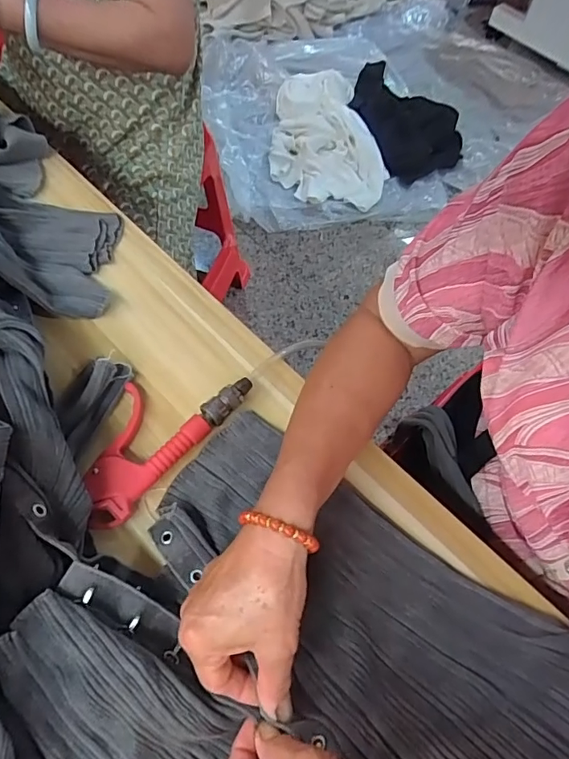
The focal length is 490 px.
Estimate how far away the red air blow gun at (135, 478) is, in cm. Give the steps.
Edges: (245, 377), (96, 529)
True size ≈ 18.5 cm
Apparent size = √((245 − 96)² + (529 − 377)²) = 213 px
Depth = focal length × true size ÷ apparent size = 490 × 18.5 ÷ 213 = 42.6 cm
